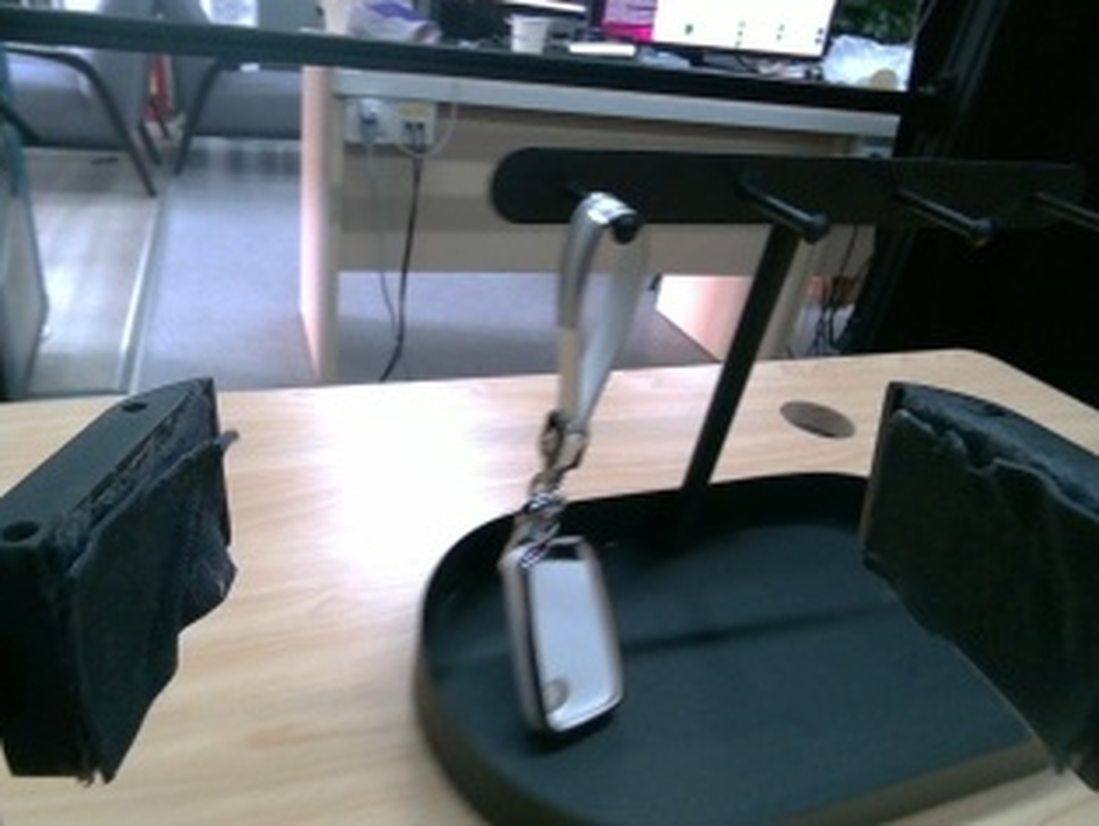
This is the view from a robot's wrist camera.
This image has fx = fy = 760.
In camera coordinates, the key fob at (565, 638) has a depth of 27.2 centimeters.
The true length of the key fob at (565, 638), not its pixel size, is 6.7 centimeters.
